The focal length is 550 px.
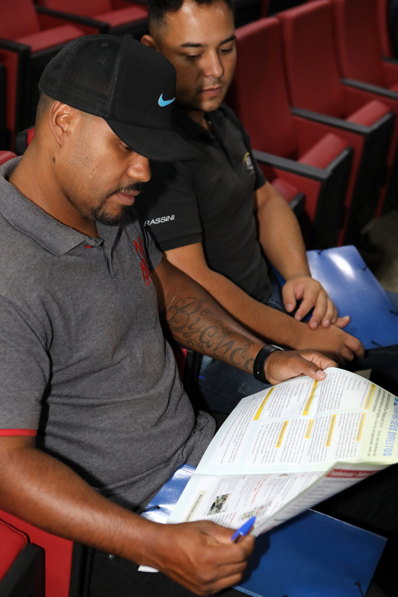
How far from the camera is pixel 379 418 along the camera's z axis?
88 centimetres

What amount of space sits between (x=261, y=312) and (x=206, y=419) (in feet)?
1.20

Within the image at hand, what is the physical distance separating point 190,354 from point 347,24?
8.59 ft

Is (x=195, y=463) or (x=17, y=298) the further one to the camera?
(x=195, y=463)

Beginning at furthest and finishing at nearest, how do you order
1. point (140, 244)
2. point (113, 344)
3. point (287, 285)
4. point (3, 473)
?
point (287, 285) → point (140, 244) → point (113, 344) → point (3, 473)

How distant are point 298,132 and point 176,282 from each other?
1582 mm

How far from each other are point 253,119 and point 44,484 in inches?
75.2

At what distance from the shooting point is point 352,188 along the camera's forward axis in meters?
2.42

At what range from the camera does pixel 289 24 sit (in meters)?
2.48

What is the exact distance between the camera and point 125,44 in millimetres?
815

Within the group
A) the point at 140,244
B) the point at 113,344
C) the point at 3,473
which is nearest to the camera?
the point at 3,473

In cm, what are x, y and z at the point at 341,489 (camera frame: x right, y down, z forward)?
(20, 27, 79)

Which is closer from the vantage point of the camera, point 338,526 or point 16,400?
point 16,400

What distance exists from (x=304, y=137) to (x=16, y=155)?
5.74 feet

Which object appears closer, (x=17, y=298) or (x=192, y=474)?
(x=17, y=298)

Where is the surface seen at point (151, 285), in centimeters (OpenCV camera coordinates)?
(-9, -2, 105)

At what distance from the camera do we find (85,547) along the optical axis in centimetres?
83

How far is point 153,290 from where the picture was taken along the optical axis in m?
1.06

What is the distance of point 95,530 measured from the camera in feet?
2.45

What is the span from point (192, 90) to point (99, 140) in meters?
0.67

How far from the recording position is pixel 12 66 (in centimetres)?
224

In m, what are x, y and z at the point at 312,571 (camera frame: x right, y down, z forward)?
(0.19, 0.46, 0.93)

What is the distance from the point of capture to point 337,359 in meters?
1.39
